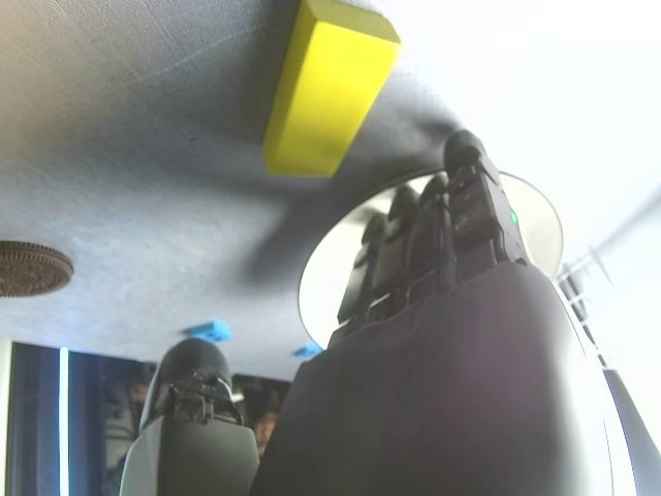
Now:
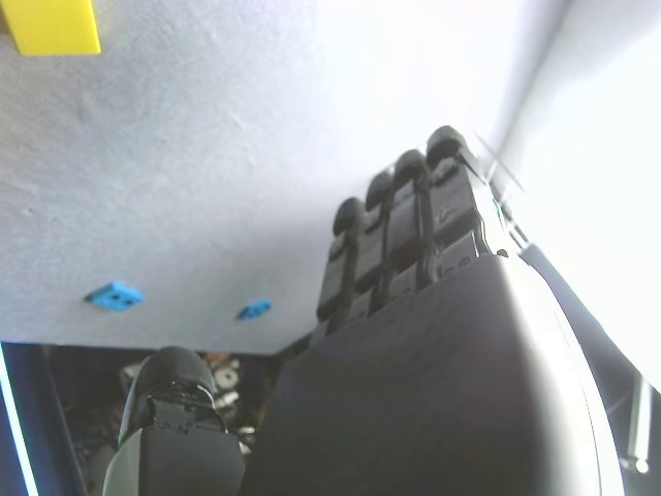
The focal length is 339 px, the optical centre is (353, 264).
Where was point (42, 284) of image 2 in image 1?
[157, 318]
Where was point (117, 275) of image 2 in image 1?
[220, 317]
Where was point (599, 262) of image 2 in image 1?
out of view
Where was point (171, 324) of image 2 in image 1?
[237, 355]
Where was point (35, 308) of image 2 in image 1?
[140, 334]
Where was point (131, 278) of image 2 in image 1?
[230, 320]
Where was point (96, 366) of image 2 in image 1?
hidden
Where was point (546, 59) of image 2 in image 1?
out of view
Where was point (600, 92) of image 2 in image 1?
out of view
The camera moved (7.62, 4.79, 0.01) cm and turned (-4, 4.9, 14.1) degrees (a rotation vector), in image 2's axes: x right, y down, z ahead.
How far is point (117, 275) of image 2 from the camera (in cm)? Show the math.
Same point in image 1: (220, 317)
Lens distortion: small
Corrected for the turn = (220, 317) rotated by (4, -4.9, -14.1) degrees = (202, 330)
Shift in x = 202 - 117 = 85 px
Pixels from centre = 202 - 353 = -151 px
Depth = (focal length * move right - pixels from centre * move ahead) / shift = (339 * 7.62 - (-151) * 0.01) / 85 = (2583.18 - (-1.51)) / 85 = 2584.69 / 85 = 30.4 cm
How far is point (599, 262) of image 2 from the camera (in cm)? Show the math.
Same point in image 1: out of view, so can't triangulate
Estimated depth ~ 55.2 cm
